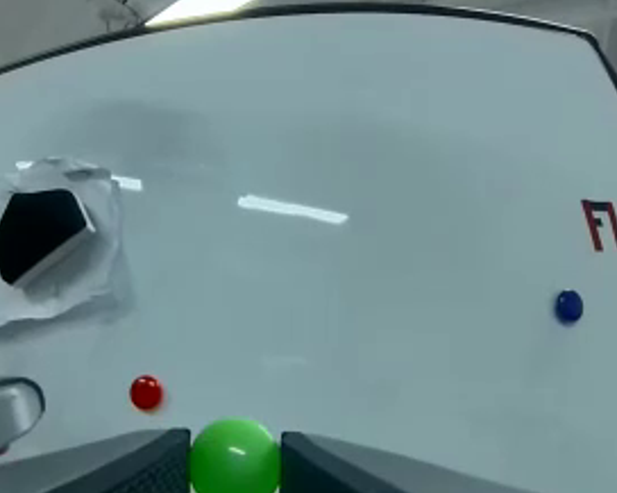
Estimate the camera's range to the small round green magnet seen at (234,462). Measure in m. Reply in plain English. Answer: That's 0.094 meters.
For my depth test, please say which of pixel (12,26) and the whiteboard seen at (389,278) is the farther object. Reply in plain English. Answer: I'd go with pixel (12,26).
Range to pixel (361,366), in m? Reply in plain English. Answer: Around 0.275 meters.
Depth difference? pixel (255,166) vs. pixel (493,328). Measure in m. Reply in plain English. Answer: Just about 0.050 meters.
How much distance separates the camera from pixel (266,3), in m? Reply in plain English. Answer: Roughly 2.218 meters.
